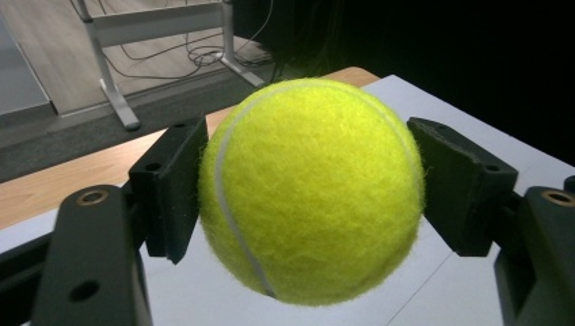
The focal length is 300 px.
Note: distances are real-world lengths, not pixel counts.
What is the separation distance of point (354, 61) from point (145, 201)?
5.579ft

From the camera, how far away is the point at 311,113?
8.3cm

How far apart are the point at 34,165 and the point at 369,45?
166.5 cm

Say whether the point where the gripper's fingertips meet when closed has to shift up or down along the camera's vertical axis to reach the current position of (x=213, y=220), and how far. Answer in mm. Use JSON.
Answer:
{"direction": "down", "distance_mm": 22}

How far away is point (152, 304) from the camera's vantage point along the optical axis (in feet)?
0.842

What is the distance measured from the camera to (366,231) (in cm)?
7.9

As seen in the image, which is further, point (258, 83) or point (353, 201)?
point (258, 83)

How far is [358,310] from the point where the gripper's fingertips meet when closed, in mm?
224

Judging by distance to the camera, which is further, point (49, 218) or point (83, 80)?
point (83, 80)

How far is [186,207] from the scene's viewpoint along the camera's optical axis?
0.088m

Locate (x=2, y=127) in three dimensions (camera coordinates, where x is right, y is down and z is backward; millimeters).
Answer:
(-1381, -175, -1415)

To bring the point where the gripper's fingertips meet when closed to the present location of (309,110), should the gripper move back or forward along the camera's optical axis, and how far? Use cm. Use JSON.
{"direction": "back", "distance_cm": 2.4}

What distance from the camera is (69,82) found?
177.7cm

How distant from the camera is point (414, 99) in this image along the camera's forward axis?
0.573 m

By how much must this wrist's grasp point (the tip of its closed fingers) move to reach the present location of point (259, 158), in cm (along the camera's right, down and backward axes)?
(-1.2, 0.3, 2.6)

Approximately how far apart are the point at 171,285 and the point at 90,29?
5.283 feet

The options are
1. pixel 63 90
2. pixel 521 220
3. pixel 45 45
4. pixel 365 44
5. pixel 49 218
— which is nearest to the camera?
pixel 521 220

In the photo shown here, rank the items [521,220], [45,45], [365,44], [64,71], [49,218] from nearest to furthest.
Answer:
[521,220] → [49,218] → [365,44] → [64,71] → [45,45]

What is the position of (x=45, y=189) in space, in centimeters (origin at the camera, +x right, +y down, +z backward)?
(-30.4, 3.3, -36.6)

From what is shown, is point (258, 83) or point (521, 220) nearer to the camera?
point (521, 220)

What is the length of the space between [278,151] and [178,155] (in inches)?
1.14

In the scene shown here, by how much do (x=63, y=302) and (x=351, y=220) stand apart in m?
0.062

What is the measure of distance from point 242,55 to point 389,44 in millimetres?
1194

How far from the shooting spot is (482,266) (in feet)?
1.045

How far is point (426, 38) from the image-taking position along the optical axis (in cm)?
124.7

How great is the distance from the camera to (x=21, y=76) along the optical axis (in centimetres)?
138.6

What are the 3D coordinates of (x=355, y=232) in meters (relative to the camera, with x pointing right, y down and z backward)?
(0.018, 0.019, -0.078)
